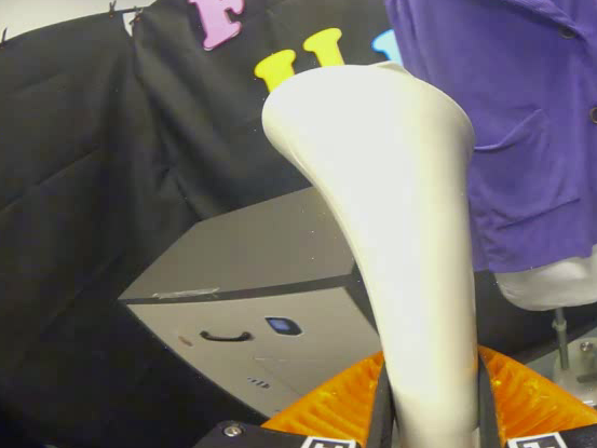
Measured in 3D, the distance from pixel x=388, y=392 to pixel x=523, y=211 is 402 millimetres.
The direct distance between pixel x=510, y=348 and pixel x=336, y=299 works out to 1286 millimetres.
The z-distance from the camera to pixel x=523, y=211 is 396 millimetres.
From the look of it, pixel x=201, y=208 is 1310 millimetres from the camera.
In camera coordinates, pixel x=510, y=348 has a depth of 1212 millimetres.
Relative to the camera, pixel x=336, y=299 sits at a depth of 363 millimetres.
The range from the camera to pixel x=388, y=392 is 108 millimetres.
Of the pair pixel x=512, y=56 and pixel x=404, y=310, the one farther out is pixel x=512, y=56.
